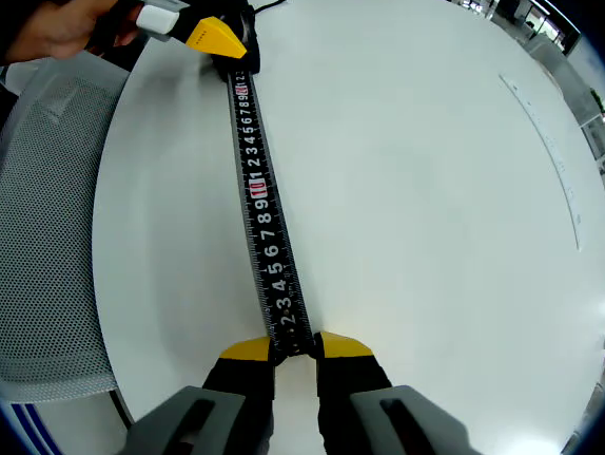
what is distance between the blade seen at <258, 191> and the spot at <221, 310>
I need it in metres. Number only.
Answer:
0.079
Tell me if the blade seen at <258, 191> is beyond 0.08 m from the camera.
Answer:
Yes.
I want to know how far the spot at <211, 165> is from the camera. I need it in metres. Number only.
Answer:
0.153
